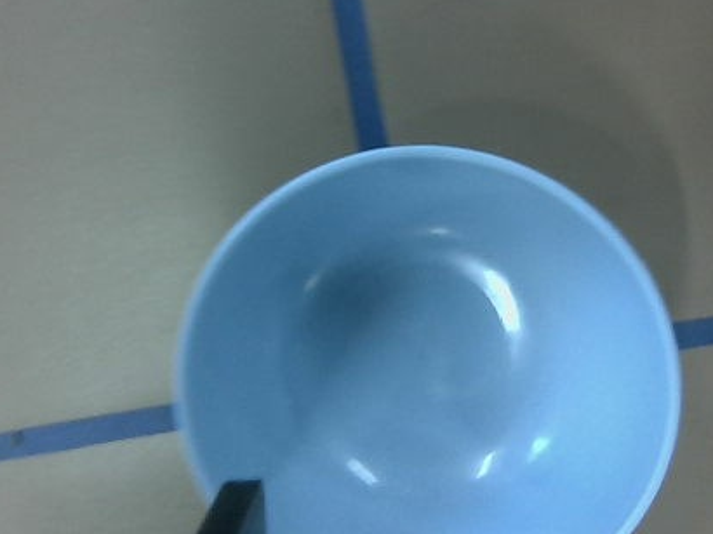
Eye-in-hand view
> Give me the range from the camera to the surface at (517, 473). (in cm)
~25.6 cm
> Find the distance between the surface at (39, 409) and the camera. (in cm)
~28.3 cm
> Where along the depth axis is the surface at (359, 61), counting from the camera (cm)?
~24.6 cm
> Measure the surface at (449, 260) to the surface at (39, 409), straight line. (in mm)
~147 mm
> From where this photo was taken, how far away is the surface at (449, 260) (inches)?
~10.0 in
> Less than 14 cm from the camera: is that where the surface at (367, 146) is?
nope
